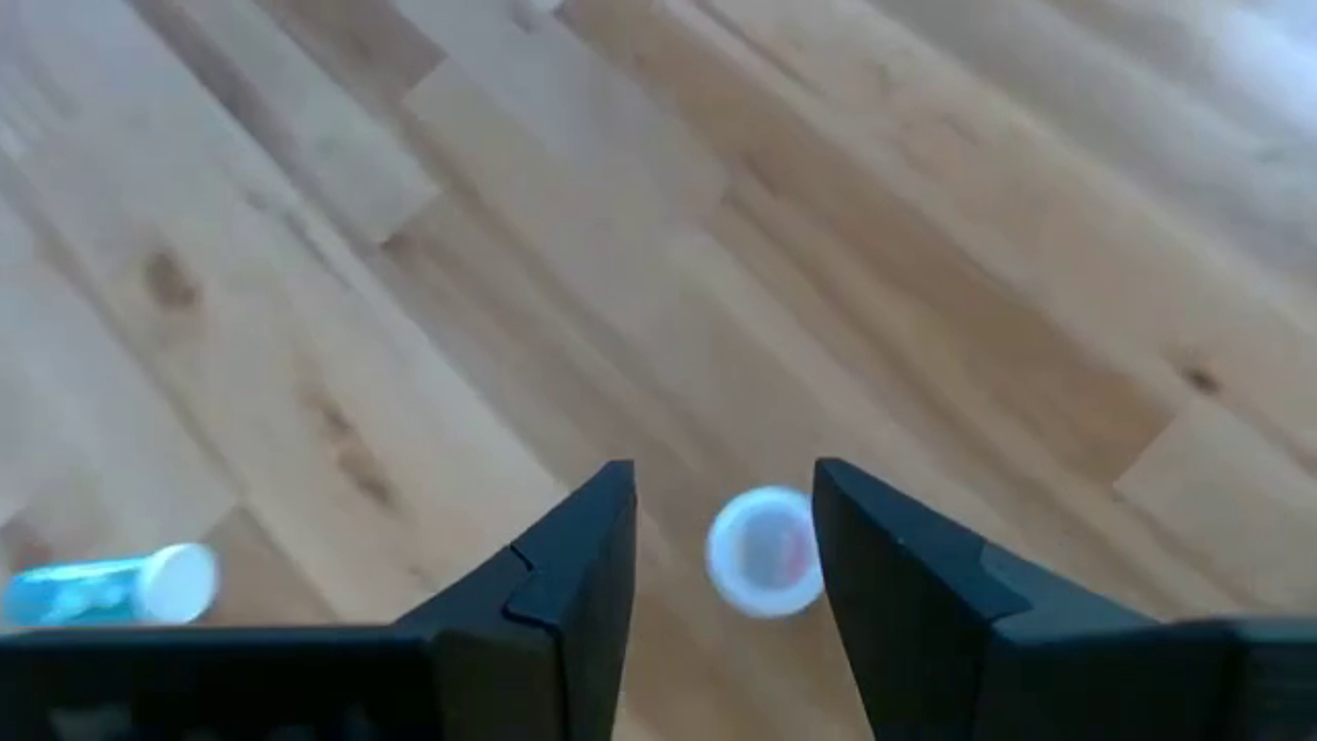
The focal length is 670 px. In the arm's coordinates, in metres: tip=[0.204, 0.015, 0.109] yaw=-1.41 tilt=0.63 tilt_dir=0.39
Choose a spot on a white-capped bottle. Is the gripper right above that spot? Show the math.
White-capped bottle: at (764, 548)
Where the gripper would land: (753, 507)
Gap right in the image ~ 0.002 m
Gap up in the image ~ -0.011 m
Image right, in the arm's axes = (cos(yaw), sin(yaw)) = (cos(-1.41), sin(-1.41)) = (0.160, -0.987)
Image up, in the arm's axes = (-sin(yaw), cos(yaw)) = (0.987, 0.160)
Move = gap right * image right + gap up * image up = 0.002 * (0.160, -0.987) + (-0.011) * (0.987, 0.160) = (-0.011, -0.004) m
Target = tip + move = (0.204, 0.015) + (-0.011, -0.004) = (0.193, 0.011) m
Distance to move = sqrt((-0.011)**2 + (-0.004)**2) = 0.012 m
Lined up (within 0.02 m)? 0.012 < 0.02, so yes
